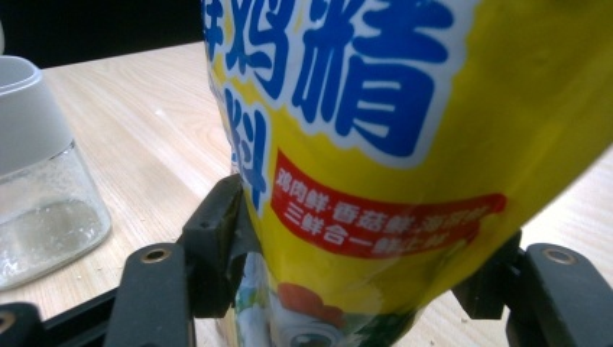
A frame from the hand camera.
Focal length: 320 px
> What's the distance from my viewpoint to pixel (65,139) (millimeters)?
Around 167 millimeters.
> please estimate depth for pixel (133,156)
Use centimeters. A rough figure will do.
The depth is 30 centimeters.
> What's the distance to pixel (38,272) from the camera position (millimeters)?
181 millimeters.
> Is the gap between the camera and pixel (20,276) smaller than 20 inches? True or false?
true
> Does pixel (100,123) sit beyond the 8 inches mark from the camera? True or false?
true
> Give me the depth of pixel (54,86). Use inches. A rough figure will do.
Somewhere near 18 inches.
